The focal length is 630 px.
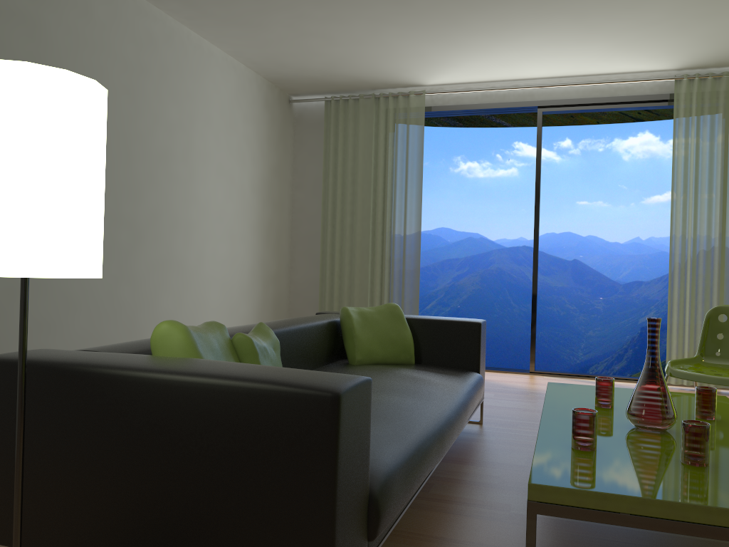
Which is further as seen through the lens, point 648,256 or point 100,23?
point 648,256

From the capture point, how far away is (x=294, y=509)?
1365 mm

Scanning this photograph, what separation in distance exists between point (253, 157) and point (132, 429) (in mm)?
4418

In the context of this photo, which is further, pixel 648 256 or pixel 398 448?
pixel 648 256

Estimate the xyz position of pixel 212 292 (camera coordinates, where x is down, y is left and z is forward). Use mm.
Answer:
(151, 1219, 5064)

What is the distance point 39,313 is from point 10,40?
1.41 metres

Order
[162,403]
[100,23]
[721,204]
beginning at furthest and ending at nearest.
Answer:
[721,204] > [100,23] > [162,403]

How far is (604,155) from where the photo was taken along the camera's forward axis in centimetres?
1134

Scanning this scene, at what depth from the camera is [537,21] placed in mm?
4336

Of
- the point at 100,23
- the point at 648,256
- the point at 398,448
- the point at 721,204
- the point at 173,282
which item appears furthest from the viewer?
the point at 648,256

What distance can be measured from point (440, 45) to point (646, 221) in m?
7.63

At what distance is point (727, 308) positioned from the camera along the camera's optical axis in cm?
359

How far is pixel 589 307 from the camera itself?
11409 mm

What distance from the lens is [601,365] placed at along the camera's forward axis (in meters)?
11.3

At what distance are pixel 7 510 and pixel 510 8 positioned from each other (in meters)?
3.92

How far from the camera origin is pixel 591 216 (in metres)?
11.4

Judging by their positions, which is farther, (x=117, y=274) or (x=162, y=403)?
(x=117, y=274)

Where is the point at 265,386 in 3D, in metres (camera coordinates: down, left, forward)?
(0.25, 0.22, 1.40)

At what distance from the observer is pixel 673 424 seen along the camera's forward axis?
2.20 meters

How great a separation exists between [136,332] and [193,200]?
1.13 m

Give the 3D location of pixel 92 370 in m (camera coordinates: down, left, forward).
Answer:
(0.24, 0.66, 1.54)

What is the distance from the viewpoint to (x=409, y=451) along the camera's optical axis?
6.32 feet

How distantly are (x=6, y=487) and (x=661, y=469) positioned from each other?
1756mm
